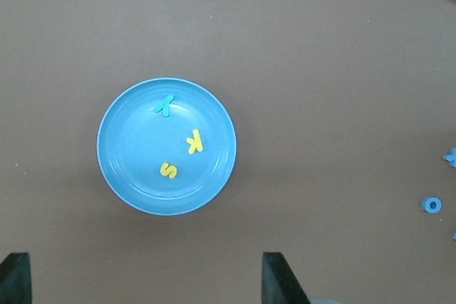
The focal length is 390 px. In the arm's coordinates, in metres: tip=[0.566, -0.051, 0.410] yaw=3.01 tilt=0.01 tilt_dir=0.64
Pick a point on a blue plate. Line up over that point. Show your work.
Blue plate: at (165, 136)
Going straight down, the gripper lands at: (167, 128)
Error right in the picture ≈ -0.004 m
Error up in the picture ≈ -0.012 m
Picture right, in the arm's axes = (cos(yaw), sin(yaw)) = (cos(3.01), sin(3.01)) = (-0.991, 0.131)
Picture up, in the arm's axes = (-sin(yaw), cos(yaw)) = (-0.131, -0.991)
Move = error right × picture right + error up × picture up = -0.004 × (-0.991, 0.131) + (-0.012) × (-0.131, -0.991) = (0.006, 0.011) m
New position = tip + move = (0.566, -0.051) + (0.006, 0.011) = (0.572, -0.040) m
Length of the move = √(0.006² + 0.011²) = 0.013 m
Lined up before moving (within 0.02 m)? 0.013 < 0.02, so yes
